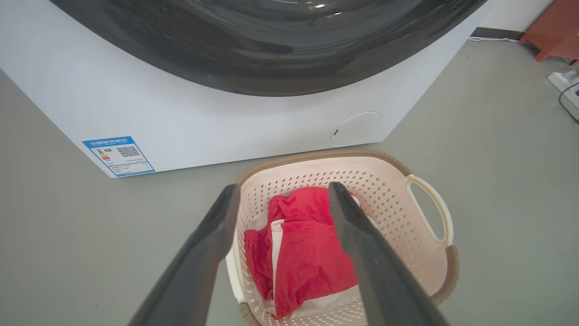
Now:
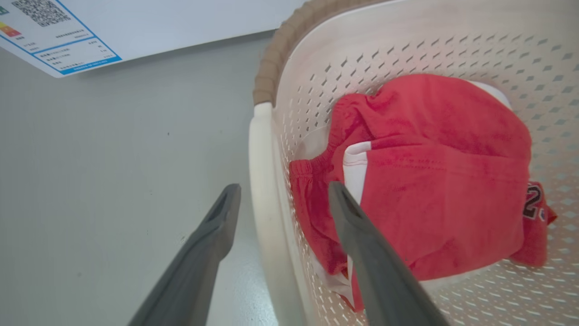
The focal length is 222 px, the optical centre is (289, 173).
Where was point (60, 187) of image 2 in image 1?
[97, 249]
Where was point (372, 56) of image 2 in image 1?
[289, 180]
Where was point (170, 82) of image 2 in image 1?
[182, 184]
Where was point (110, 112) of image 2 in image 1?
[141, 201]
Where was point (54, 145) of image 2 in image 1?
[97, 221]
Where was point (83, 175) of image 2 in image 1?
[115, 241]
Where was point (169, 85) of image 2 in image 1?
[181, 186]
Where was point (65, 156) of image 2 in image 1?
[104, 229]
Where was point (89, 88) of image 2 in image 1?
[129, 186]
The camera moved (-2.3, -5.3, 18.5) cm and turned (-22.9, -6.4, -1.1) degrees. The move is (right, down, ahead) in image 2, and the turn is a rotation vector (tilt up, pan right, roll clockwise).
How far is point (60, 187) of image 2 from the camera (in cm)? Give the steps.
Match in image 1: (97, 249)
Lens distortion: too large to triangulate
Estimated depth ≈ 25.5 cm
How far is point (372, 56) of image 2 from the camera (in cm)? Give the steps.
Match in image 1: (289, 180)
Lens distortion: small
Without the rotation = (289, 180) rotated by (22.9, 6.4, 1.1) degrees = (316, 87)
Shift in x = 316 − 372 = -56 px
Pixels from centre = 316 − 289 = 27 px
Depth = (focal length × move right − pixels from centre × move ahead) / shift = (222 × (-2.3) − 27 × 18.5) / (-56) = (-510.6 − 499.5) / (-56) = -1010.1 / (-56) = 18.0 cm
